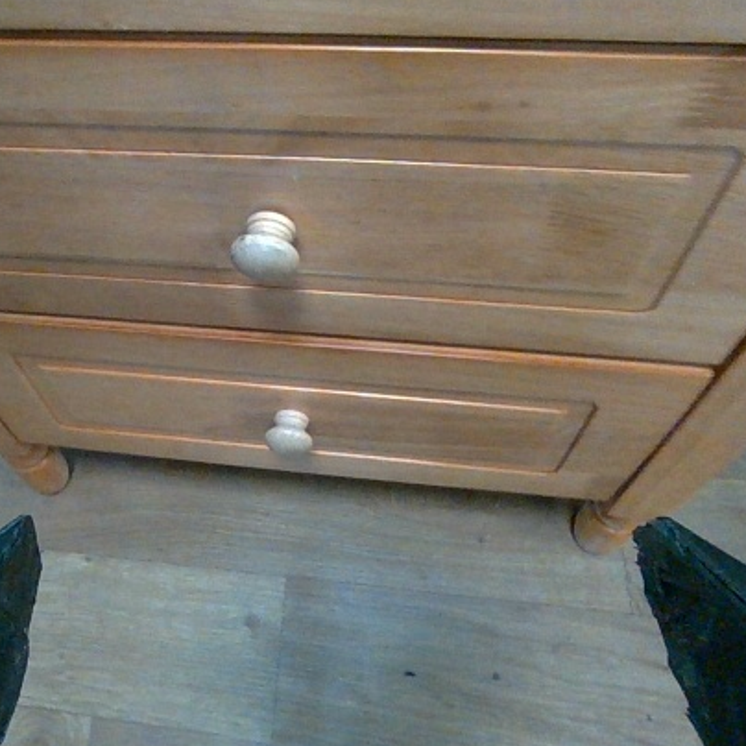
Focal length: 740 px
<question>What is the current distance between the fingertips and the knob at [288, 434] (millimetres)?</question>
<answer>Around 278 mm.</answer>
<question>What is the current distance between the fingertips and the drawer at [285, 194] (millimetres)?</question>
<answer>Around 178 mm.</answer>
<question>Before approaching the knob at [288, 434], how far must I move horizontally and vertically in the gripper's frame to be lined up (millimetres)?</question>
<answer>3 mm to the right / 148 mm down.</answer>
